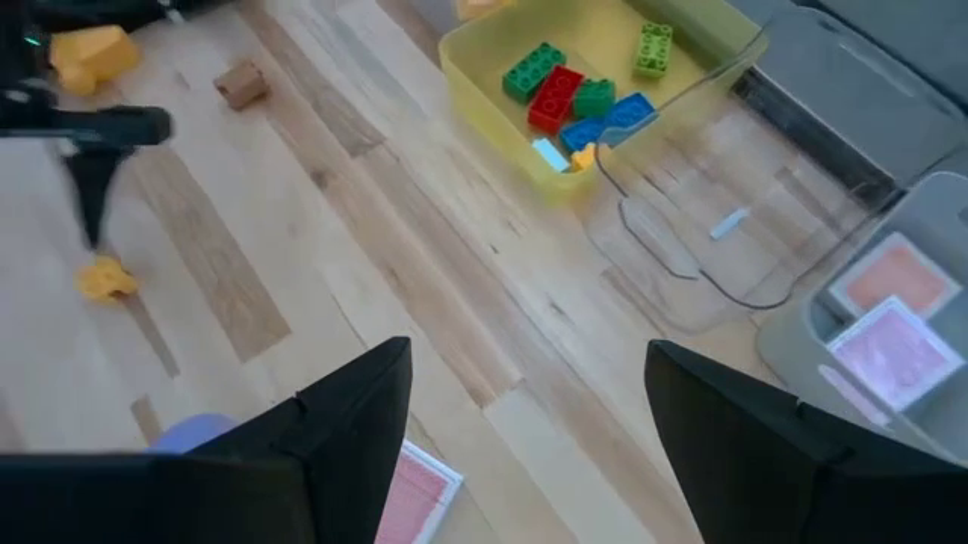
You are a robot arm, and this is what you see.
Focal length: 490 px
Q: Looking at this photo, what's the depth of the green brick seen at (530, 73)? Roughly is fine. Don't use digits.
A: Forty-nine centimetres.
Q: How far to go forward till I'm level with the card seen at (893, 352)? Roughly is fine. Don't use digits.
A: Twenty-three centimetres.
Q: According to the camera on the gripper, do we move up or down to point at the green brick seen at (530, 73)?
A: Up.
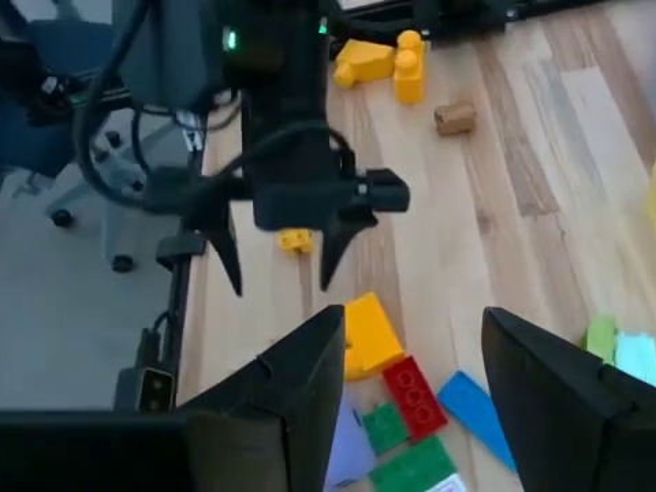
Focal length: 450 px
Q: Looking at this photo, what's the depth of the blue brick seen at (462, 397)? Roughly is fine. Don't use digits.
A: Thirty-seven centimetres.
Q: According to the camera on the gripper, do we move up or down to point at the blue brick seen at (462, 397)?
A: Down.
